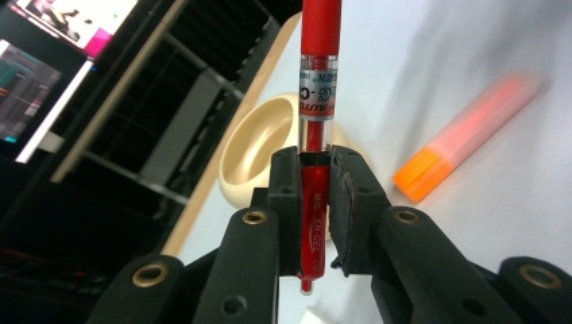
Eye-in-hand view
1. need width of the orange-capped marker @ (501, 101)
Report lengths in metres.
0.026
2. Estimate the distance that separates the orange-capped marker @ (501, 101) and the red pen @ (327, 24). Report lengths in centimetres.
18.2
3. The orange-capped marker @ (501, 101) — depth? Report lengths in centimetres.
20.0
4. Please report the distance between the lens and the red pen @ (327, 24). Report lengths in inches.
3.1
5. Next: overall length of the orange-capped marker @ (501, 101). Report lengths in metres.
0.117
